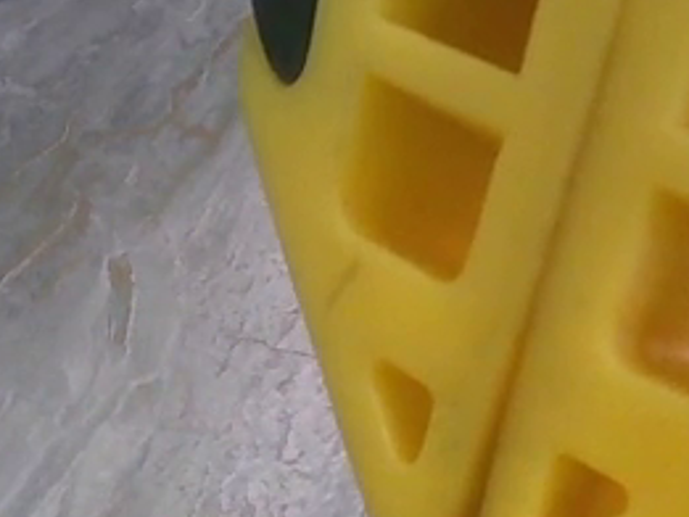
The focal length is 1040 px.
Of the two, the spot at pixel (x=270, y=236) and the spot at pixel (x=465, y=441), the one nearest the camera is the spot at pixel (x=465, y=441).
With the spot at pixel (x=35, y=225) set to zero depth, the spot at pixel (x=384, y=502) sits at -19.5cm.
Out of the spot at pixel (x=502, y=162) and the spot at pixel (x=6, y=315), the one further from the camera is the spot at pixel (x=6, y=315).
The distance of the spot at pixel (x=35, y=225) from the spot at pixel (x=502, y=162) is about 22.3cm.
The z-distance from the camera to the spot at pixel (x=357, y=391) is 6.6cm.
